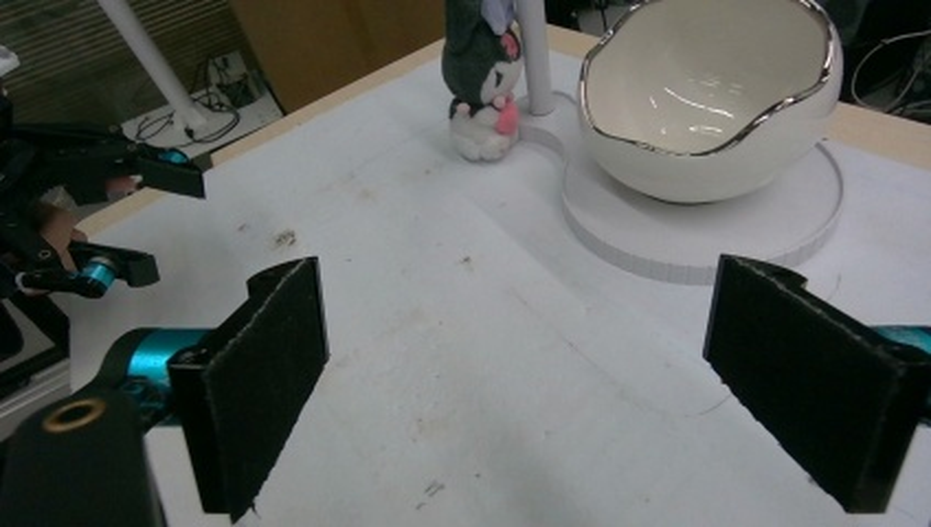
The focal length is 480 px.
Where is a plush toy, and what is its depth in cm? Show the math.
Position in the image: (484, 62)
Edges: (444, 80), (517, 80)
Span in pixels = 517 - 444 = 73 px
Actual span ≈ 5.4 cm
Depth = focal length × actual span / span in pixels = 480 × 5.4 / 73 = 35.5 cm
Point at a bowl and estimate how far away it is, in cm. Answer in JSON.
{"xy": [710, 82], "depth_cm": 30.4}
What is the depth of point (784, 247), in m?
0.25
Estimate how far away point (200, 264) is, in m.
0.38
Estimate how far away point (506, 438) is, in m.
0.23
